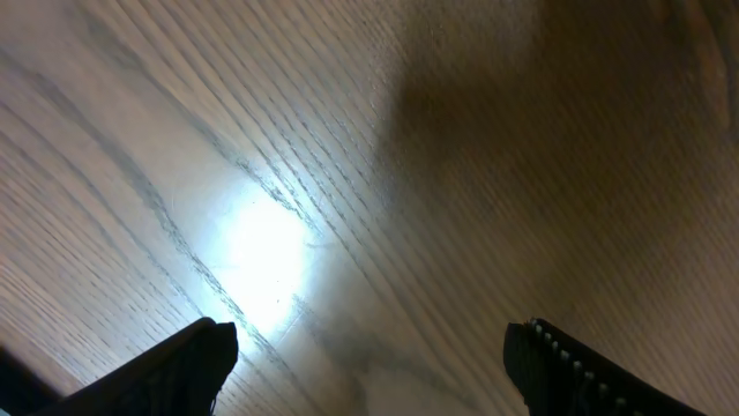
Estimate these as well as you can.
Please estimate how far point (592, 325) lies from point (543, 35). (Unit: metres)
0.151 metres
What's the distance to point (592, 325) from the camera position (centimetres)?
20.2 centimetres
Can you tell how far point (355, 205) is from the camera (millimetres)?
189 millimetres
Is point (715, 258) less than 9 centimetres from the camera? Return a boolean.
false
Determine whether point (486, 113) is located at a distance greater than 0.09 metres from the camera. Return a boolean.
true
